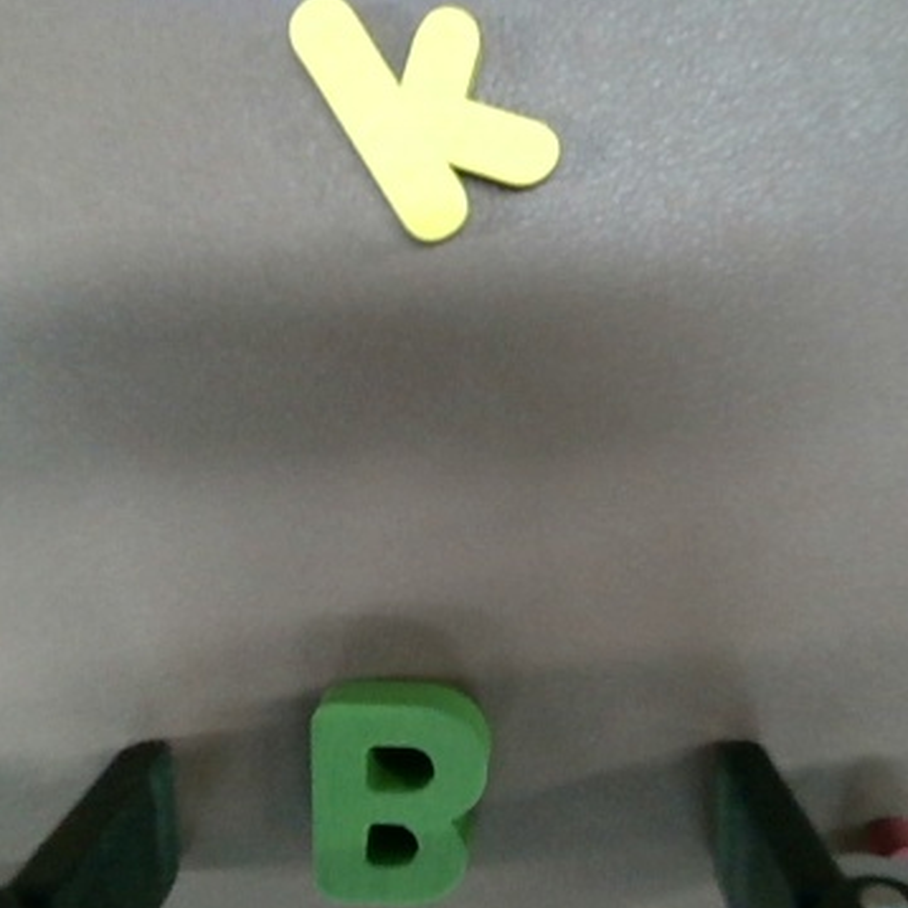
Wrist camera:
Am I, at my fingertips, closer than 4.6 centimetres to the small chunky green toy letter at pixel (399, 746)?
yes
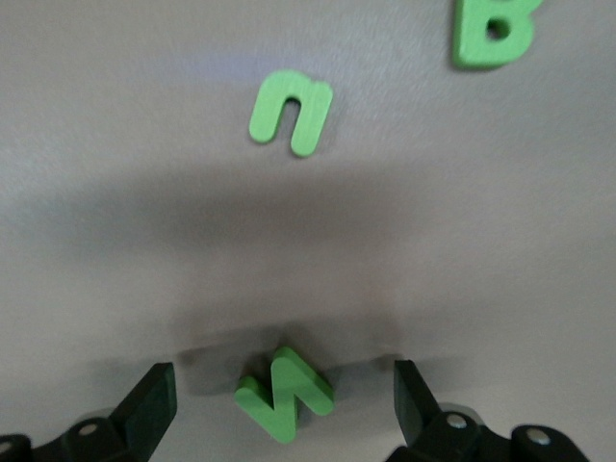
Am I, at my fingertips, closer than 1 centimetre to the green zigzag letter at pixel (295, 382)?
no
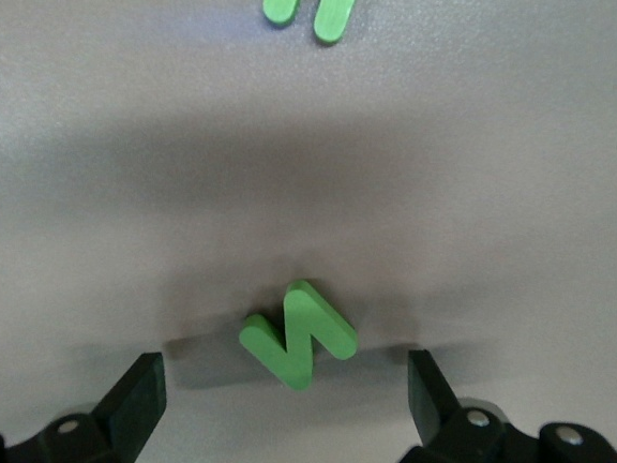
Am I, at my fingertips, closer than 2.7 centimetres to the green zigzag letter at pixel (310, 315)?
no
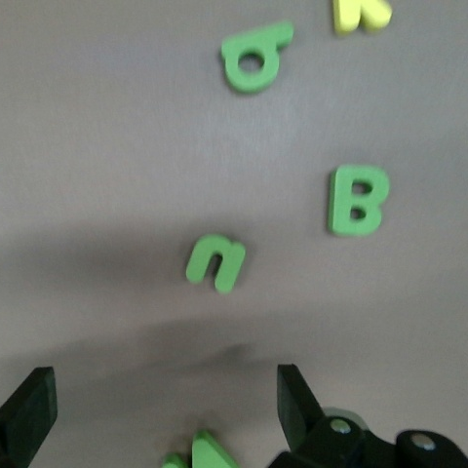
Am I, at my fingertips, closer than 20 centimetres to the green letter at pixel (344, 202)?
yes
